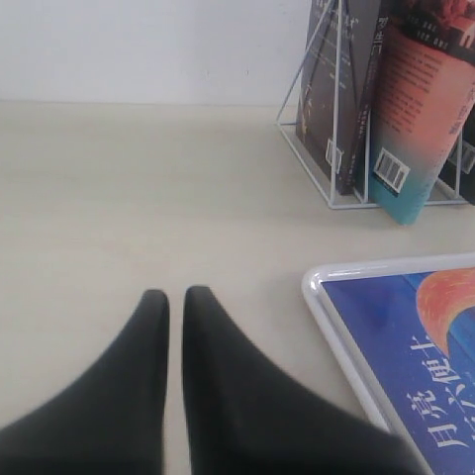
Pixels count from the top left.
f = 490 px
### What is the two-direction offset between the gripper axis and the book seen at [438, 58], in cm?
21.5 cm to the right, 5.0 cm up.

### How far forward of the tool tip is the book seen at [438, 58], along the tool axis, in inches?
About 12.8 in.

